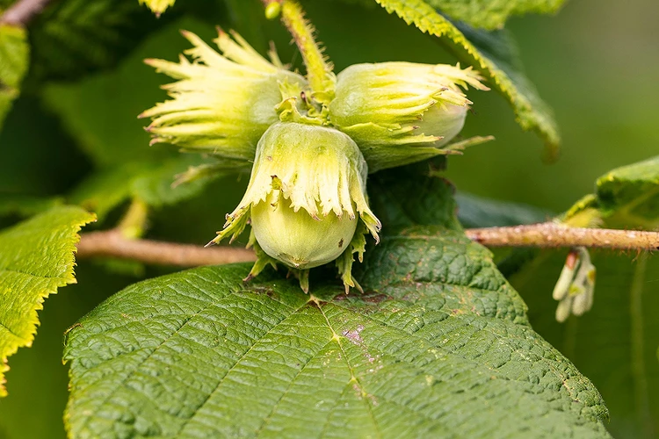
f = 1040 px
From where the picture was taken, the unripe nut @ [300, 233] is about 14.8 cm away.
